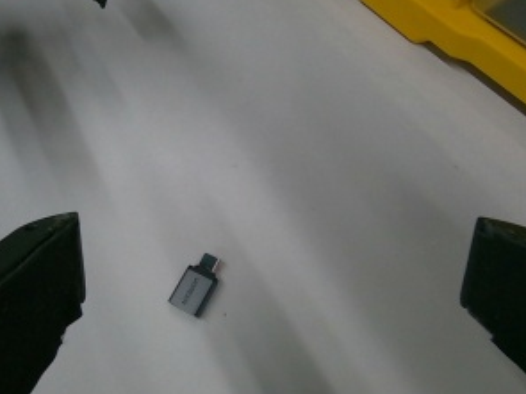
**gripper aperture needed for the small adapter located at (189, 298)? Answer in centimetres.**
1.4cm

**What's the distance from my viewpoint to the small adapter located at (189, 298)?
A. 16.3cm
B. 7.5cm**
A. 16.3cm

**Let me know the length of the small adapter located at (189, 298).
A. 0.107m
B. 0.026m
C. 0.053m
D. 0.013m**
B. 0.026m

